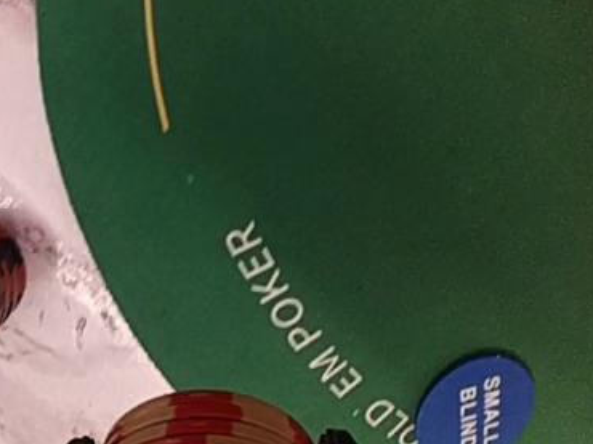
Q: Give me the direct distance from the spot at pixel (462, 111) to the spot at pixel (28, 332). I need it in cm. No need to be exact. Number only.
A: 17
Q: Can you tell how far the spot at pixel (462, 111) is from the camera (cm)? No need to be exact. Number only.
A: 17
Q: what depth is the spot at pixel (28, 332) at
I need it in cm. No need to be exact. Number only.
A: 18
Q: Could you estimate how far the spot at pixel (226, 12) is from the camera (cm)? No need to be exact. Number only.
A: 16
